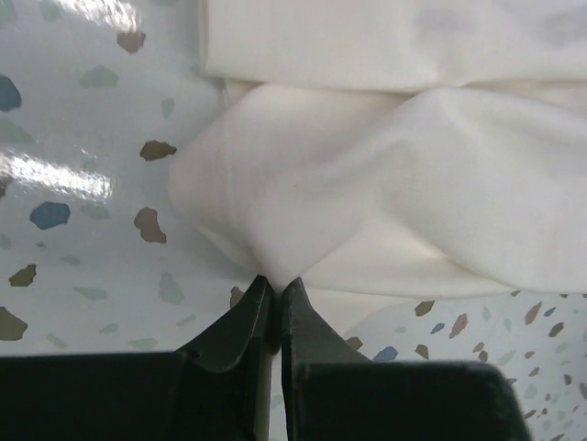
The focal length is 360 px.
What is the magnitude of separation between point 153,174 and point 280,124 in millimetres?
62

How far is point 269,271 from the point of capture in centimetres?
14.4

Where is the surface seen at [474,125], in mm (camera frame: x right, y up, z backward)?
(88, 49, -179)

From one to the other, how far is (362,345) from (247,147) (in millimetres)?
149

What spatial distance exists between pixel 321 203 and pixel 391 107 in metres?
0.06

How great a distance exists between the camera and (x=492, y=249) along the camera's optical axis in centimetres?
20.1

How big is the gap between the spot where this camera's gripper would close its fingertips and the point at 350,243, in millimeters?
52

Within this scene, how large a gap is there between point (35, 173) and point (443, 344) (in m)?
0.27

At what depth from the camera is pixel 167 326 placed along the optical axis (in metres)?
0.19

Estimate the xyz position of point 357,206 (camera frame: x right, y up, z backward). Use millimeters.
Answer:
(29, 9, -179)

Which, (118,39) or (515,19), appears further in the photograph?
(515,19)

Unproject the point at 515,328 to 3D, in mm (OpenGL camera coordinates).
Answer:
(170, -82, -278)

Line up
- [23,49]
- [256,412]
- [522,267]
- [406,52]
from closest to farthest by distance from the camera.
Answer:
1. [256,412]
2. [23,49]
3. [406,52]
4. [522,267]

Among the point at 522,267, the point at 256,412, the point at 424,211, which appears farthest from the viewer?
the point at 522,267

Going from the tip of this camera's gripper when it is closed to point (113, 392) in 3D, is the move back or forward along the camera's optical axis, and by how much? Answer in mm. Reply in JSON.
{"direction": "back", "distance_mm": 117}

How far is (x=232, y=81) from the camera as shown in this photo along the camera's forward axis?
15.7 cm

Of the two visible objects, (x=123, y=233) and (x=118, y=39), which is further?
(x=123, y=233)

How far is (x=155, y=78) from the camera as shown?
0.15m

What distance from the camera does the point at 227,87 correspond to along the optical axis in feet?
0.52

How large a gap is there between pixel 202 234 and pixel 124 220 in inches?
1.41

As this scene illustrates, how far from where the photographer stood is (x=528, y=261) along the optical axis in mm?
210

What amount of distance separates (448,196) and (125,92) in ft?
0.53

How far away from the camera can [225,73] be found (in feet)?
0.50

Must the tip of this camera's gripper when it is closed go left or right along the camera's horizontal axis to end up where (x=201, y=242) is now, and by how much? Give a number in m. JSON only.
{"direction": "left", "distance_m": 0.041}

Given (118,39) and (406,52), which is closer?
(118,39)

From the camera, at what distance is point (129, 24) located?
0.462 ft

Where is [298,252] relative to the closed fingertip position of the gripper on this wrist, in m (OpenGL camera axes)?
(0.008, 0.011, -0.023)
